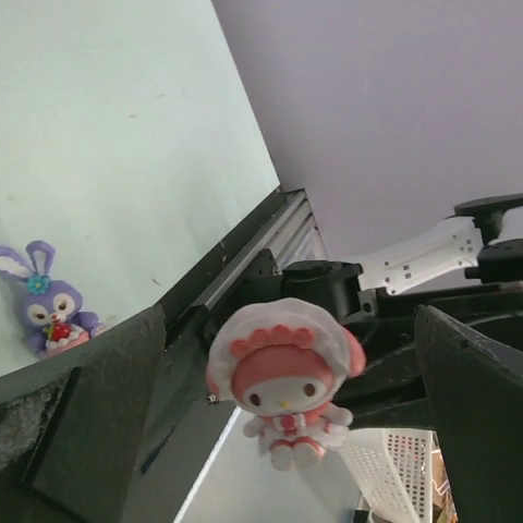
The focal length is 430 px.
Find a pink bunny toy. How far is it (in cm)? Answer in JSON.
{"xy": [282, 356], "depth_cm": 14.8}
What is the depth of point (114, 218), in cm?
37.8
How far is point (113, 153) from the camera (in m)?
0.39
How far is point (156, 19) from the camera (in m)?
0.48
